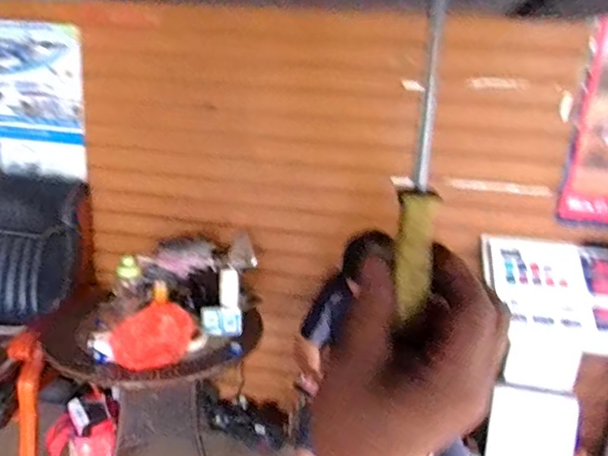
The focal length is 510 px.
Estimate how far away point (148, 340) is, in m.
1.71
